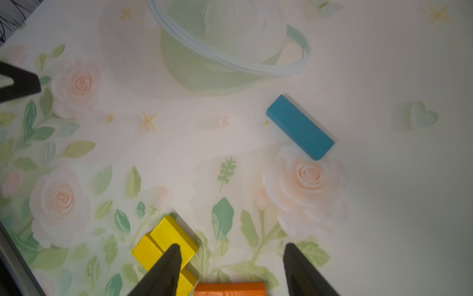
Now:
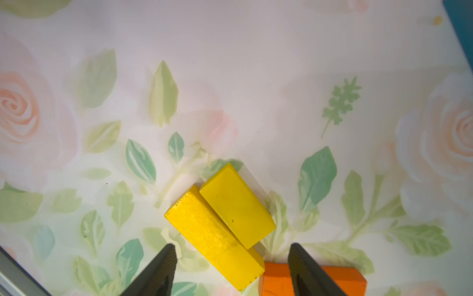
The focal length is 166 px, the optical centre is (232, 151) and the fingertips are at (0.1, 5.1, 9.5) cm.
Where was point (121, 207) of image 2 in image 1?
[110, 252]
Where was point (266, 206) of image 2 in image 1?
[195, 240]
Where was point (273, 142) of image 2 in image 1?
[193, 199]
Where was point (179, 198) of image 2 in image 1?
[140, 240]
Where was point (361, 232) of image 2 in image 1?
[261, 252]
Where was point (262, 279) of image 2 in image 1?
[193, 293]
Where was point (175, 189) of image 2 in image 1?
[140, 236]
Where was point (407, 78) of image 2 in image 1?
[260, 152]
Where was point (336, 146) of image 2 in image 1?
[230, 196]
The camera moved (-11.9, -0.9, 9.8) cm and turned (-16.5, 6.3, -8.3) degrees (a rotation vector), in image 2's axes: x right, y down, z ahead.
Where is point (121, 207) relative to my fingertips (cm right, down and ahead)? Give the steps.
Match in image 1: (110, 252)
Lens distortion: small
Corrected for the turn = (110, 252) rotated by (16.5, -6.3, 8.3) degrees = (85, 182)
Disparity in x = 85 - 121 = -36 px
Pixels from centre = 85 - 232 = -147 px
Depth = (focal length * move right - pixels from centre * move ahead) / disparity = (166 * (-11.9) - (-147) * 9.8) / (-36) = (-1975.4 - (-1440.6)) / (-36) = -534.8 / (-36) = 14.9 cm
Right of the camera ≈ -10.0 cm
Down from the camera ≈ 4.7 cm
Offset = (right, down, depth) - fingertips = (-10.0, 4.7, 14.9) - (0.1, 5.1, 9.5) = (-10.1, -0.4, 5.4) cm
Between the fingers? no
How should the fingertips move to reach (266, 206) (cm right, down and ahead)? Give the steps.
Match in image 1: (195, 240)
Lens distortion: small
Corrected for the turn = (195, 240) rotated by (16.5, -6.3, 8.3) degrees = (171, 180)
Disparity in x = 171 - 266 = -95 px
Pixels from centre = 171 - 232 = -61 px
Depth = (focal length * move right - pixels from centre * move ahead) / disparity = (166 * (-11.9) - (-61) * 9.8) / (-95) = (-1975.4 - (-597.8)) / (-95) = -1377.6 / (-95) = 14.5 cm
Right of the camera ≈ 3.0 cm
Down from the camera ≈ 4.5 cm
Offset = (right, down, depth) - fingertips = (3.0, 4.5, 14.5) - (0.1, 5.1, 9.5) = (2.9, -0.6, 5.0) cm
Between the fingers? no
